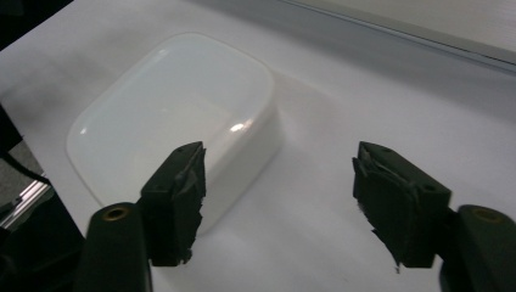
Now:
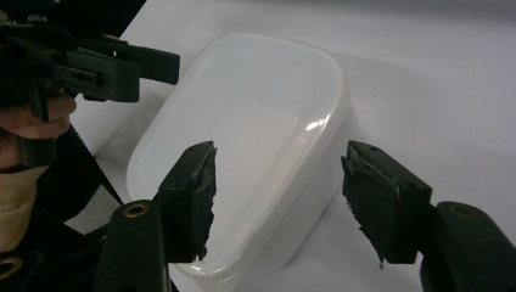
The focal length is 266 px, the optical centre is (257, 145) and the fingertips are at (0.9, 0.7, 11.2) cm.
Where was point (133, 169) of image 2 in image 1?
[76, 136]
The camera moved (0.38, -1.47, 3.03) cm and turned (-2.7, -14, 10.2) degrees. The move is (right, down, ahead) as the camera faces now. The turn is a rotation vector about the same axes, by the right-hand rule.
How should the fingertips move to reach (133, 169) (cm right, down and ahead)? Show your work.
Same point in image 1: (76, 136)
Lens distortion: small
Corrected for the turn = (76, 136) rotated by (2.7, 14, -10.2) degrees = (159, 148)
Shift in x = 159 − 133 = 26 px
Pixels from centre = 159 − 257 = -98 px
Depth = (focal length × move right − pixels from centre × move ahead) ÷ shift = (266 × 0.38 − (-98) × 3.03) ÷ 26 = (101.08 − (-296.94)) ÷ 26 = 398.02 ÷ 26 = 15.3 cm
Right of the camera = (x − centre x) × depth ÷ focal length = (133 − 257) × 15.3 ÷ 266 = -7.1 cm
Down from the camera = (y − centre y) × depth ÷ focal length = (169 − 145) × 15.3 ÷ 266 = 1.4 cm
From the fingertips = (right, down, depth) − fingertips = (-7.1, 1.4, 15.3) − (0.9, 0.7, 11.2) = (-8.0, 0.7, 4.1) cm
Between the fingers? no
